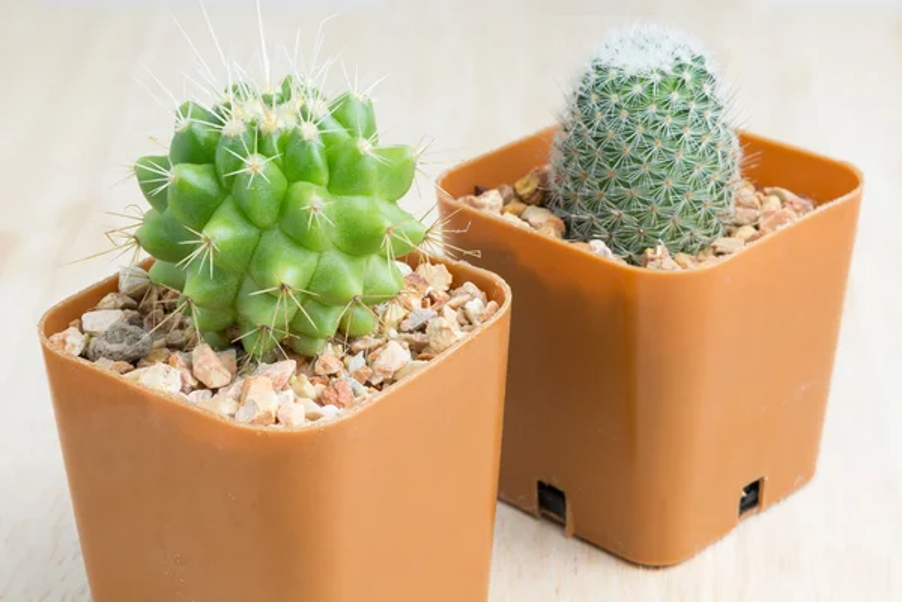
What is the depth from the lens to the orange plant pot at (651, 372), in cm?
52.4
